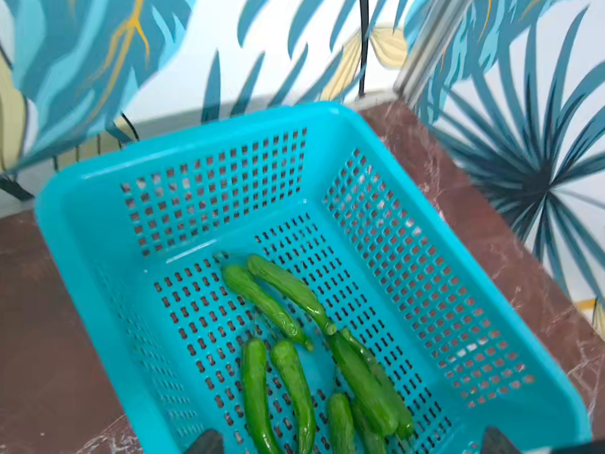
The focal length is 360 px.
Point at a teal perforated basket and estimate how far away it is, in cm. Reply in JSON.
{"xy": [192, 139], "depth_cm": 27.6}
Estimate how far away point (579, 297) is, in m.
0.559
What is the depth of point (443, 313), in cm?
34.0
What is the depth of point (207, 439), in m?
0.087
